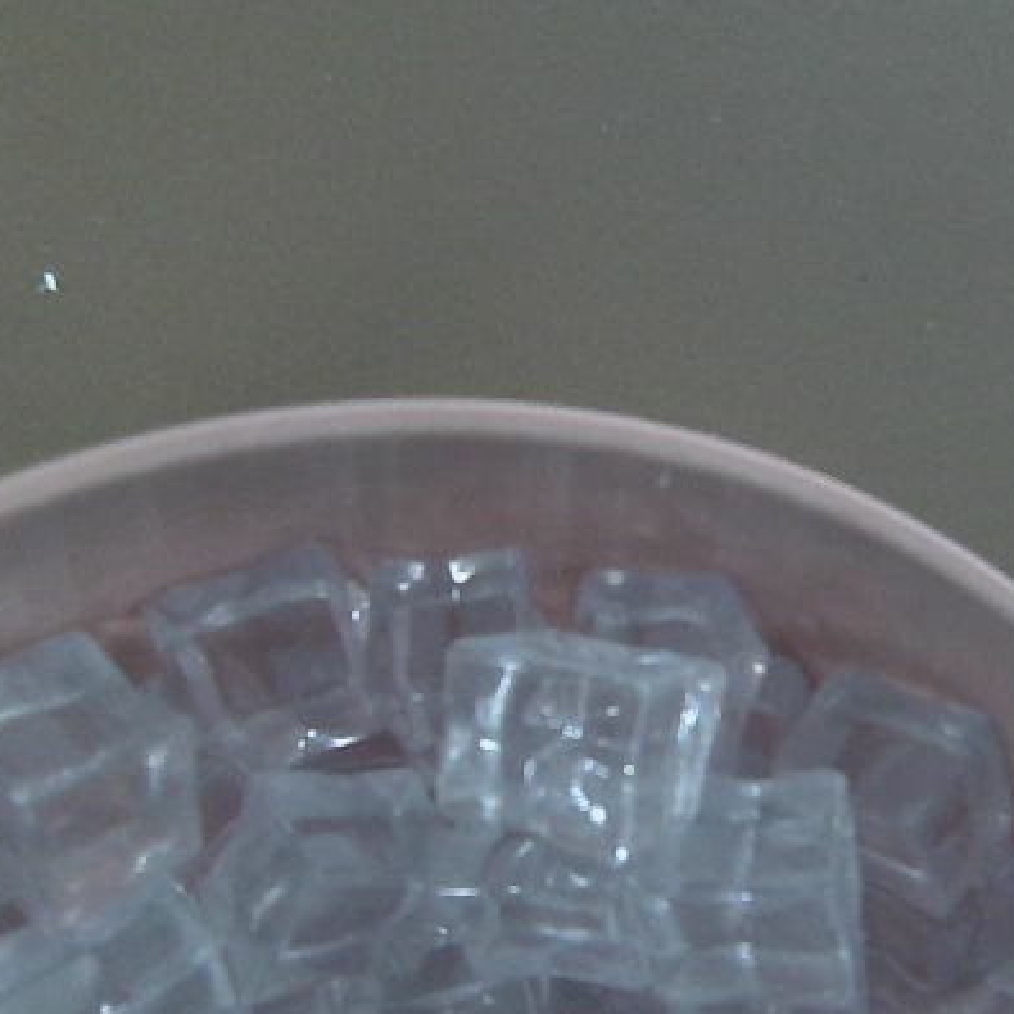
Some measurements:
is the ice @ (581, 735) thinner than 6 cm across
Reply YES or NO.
YES
